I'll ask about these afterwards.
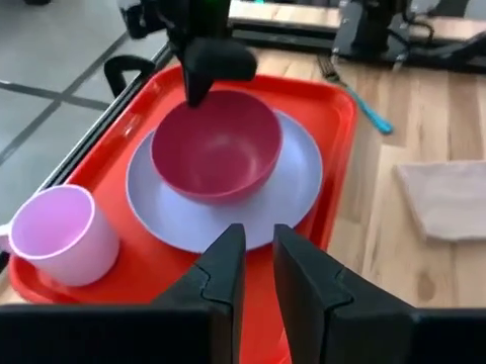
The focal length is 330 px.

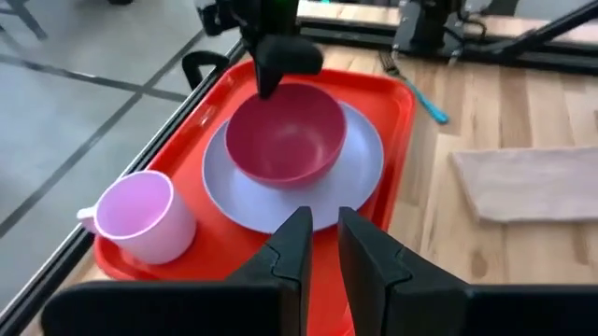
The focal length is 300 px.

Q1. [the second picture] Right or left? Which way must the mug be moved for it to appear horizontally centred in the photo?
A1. right

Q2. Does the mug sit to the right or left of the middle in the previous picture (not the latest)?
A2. left

